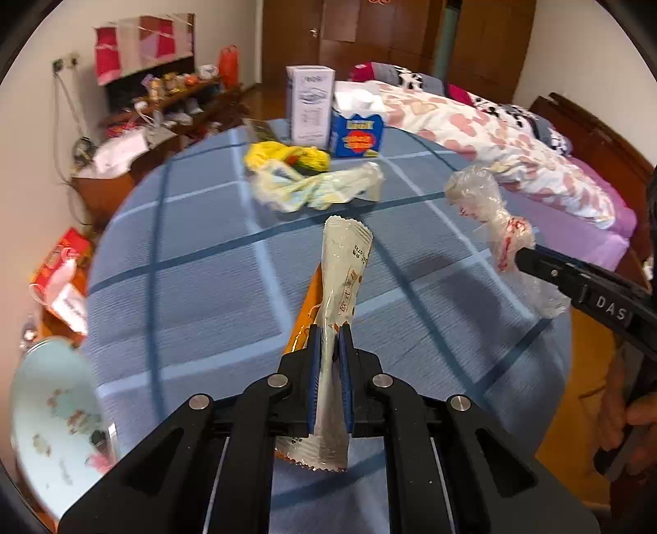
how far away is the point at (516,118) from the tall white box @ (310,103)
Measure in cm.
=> About 179.7 cm, straight-line.
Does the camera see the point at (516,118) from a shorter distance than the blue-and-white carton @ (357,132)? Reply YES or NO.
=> NO.
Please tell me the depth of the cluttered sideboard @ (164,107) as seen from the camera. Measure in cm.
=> The depth is 87.9 cm.
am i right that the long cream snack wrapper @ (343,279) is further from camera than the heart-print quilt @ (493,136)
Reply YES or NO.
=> NO.
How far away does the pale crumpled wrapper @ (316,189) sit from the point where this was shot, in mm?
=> The camera is 241 mm from the pale crumpled wrapper @ (316,189).
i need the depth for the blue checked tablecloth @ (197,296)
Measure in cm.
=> Depth: 18.4 cm.
